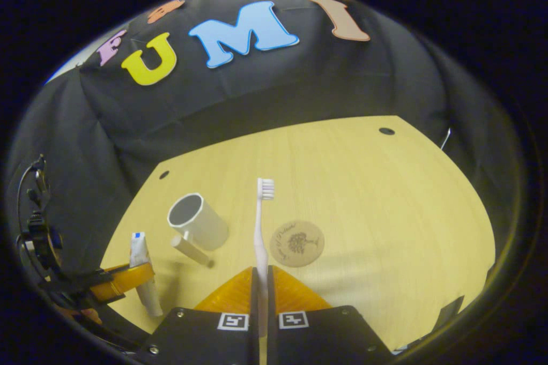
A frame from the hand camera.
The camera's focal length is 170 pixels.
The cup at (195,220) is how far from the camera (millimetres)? 250mm.
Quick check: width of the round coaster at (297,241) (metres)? 0.096m.
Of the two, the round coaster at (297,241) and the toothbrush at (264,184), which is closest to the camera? The toothbrush.
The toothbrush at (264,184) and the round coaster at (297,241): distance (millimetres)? 167mm.
